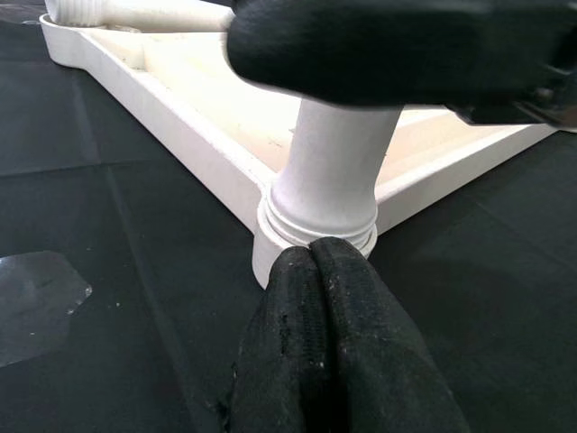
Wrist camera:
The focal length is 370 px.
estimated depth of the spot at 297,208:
13.9 cm
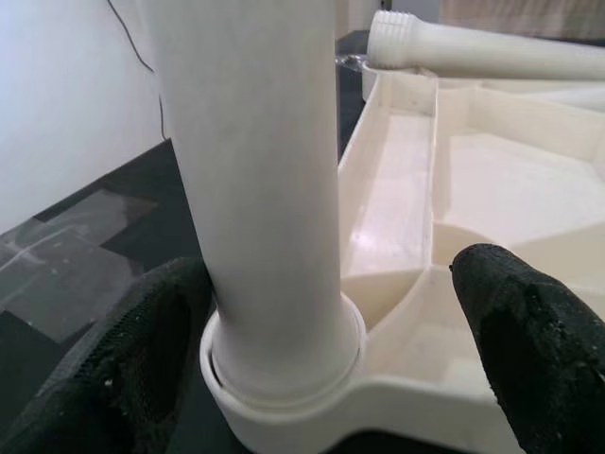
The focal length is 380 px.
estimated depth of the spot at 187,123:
7.0 cm
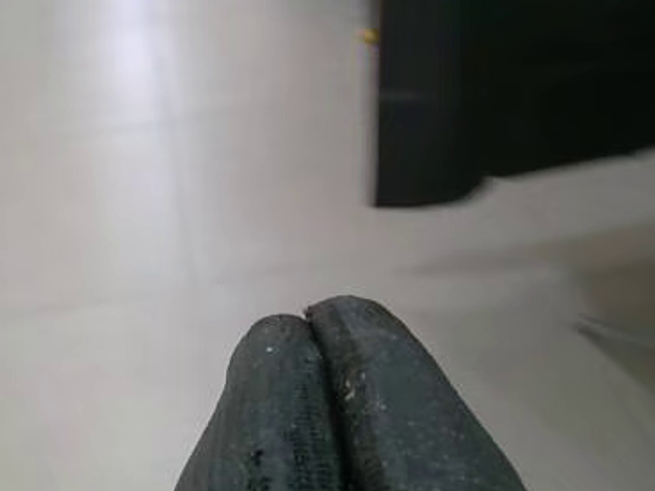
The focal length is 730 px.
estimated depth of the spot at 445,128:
94.5 cm
